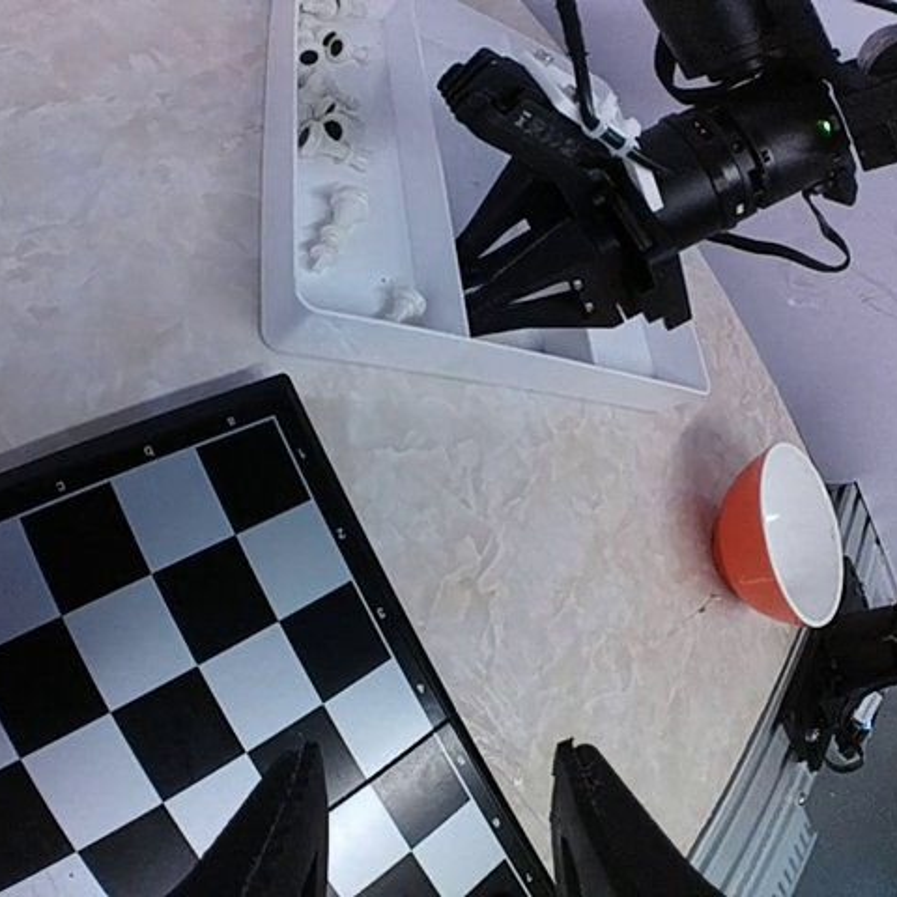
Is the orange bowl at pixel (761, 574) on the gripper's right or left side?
Confirmed: right.
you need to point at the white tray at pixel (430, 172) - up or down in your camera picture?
It's up.
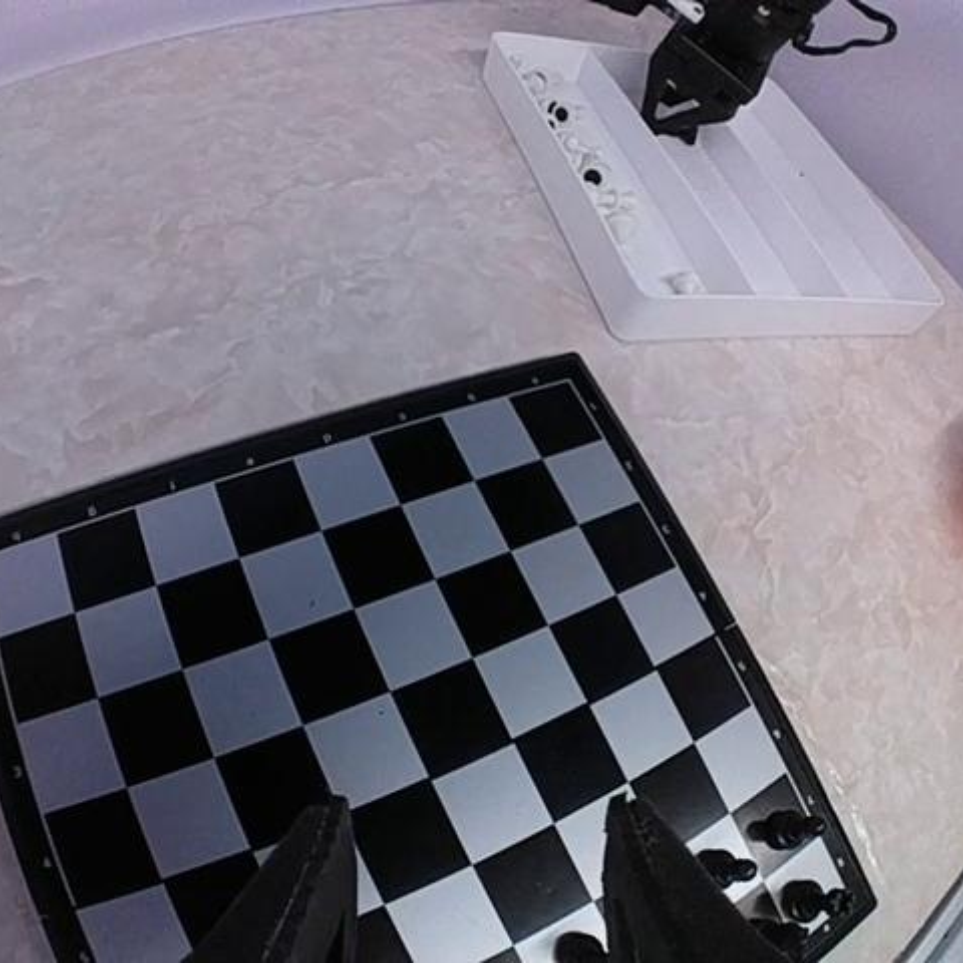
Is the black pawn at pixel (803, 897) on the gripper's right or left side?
Confirmed: right.
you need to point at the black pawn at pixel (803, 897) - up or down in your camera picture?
It's down.
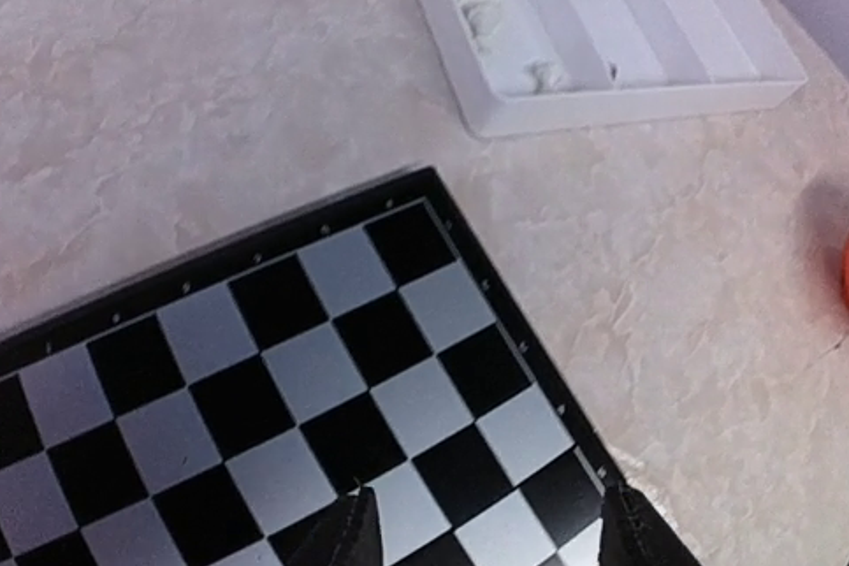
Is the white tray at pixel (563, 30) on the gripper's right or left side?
Confirmed: right.
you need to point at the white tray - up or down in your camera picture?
It's up.
